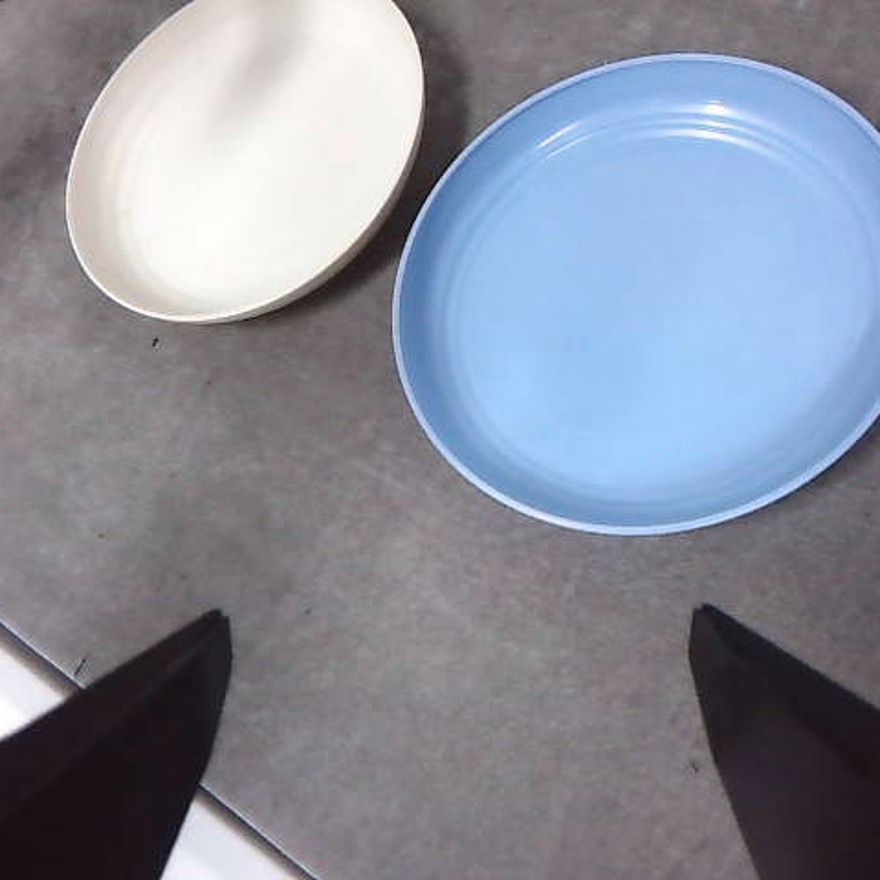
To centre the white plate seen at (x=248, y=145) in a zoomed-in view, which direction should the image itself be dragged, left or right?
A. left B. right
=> B
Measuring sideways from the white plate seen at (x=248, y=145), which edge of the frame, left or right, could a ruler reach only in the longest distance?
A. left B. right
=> B
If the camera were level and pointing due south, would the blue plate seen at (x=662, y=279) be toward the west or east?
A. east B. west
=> B
